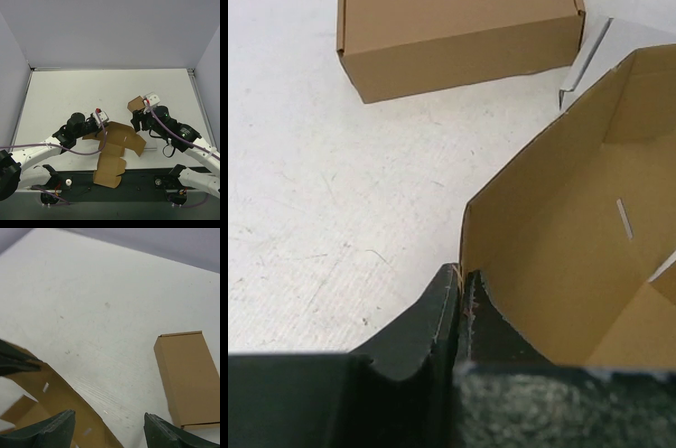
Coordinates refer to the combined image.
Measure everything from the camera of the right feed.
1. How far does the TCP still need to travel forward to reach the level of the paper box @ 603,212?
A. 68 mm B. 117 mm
A. 68 mm
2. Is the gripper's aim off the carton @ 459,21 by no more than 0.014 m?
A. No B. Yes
A. No
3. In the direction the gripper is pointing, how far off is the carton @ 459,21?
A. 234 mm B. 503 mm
A. 234 mm
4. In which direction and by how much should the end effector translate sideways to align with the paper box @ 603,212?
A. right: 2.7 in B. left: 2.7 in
A. right: 2.7 in
